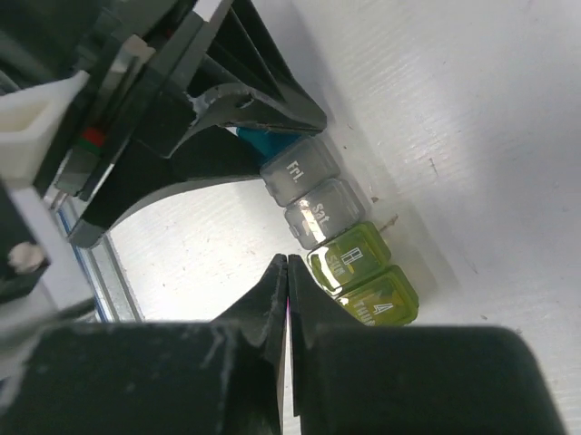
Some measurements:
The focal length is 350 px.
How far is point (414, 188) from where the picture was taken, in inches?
8
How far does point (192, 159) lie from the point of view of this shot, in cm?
18
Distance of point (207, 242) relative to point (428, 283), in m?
0.16
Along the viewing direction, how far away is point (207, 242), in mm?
267
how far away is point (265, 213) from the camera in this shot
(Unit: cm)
24
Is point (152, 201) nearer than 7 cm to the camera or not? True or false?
False.
